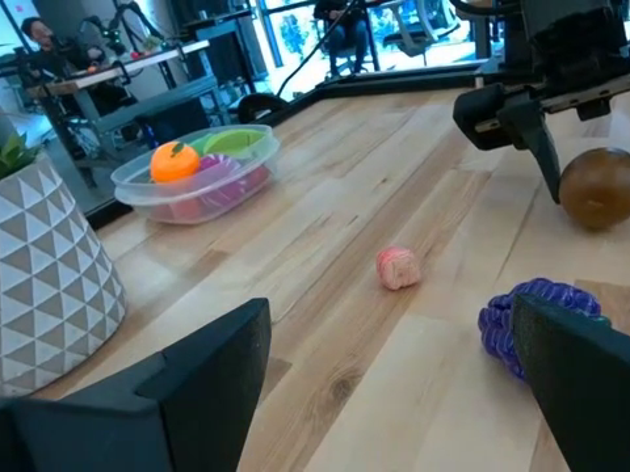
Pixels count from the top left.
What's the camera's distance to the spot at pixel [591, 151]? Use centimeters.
27.0 cm
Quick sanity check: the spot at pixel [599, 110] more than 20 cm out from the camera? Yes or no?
yes
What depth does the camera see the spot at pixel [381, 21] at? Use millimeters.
3803 mm
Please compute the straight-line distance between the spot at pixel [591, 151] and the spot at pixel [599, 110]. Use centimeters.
5.3 cm
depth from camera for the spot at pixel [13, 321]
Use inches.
10.4 in
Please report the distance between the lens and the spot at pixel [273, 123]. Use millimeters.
724 mm
